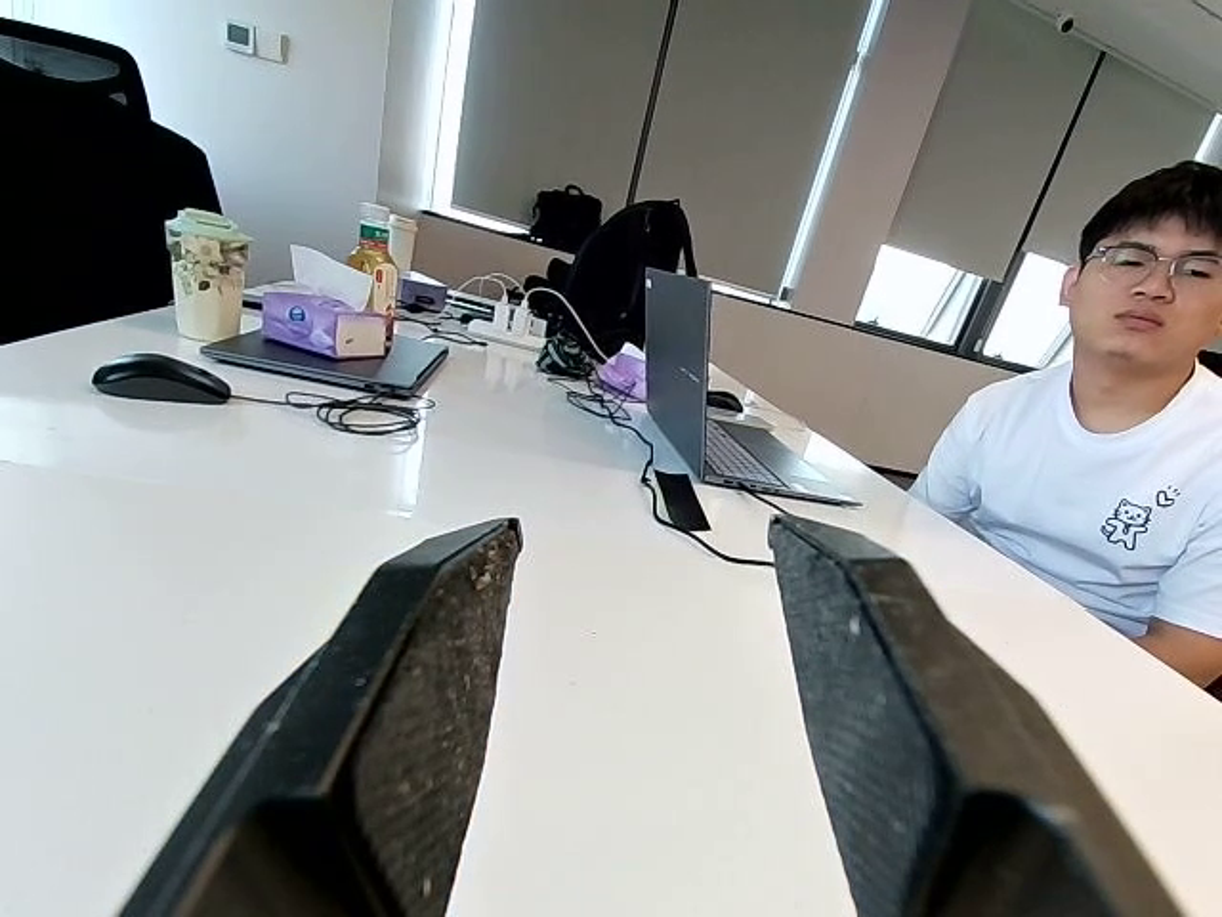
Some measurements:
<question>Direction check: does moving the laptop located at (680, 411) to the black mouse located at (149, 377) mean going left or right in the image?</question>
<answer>Left</answer>
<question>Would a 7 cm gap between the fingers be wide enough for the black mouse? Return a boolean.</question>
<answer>True</answer>
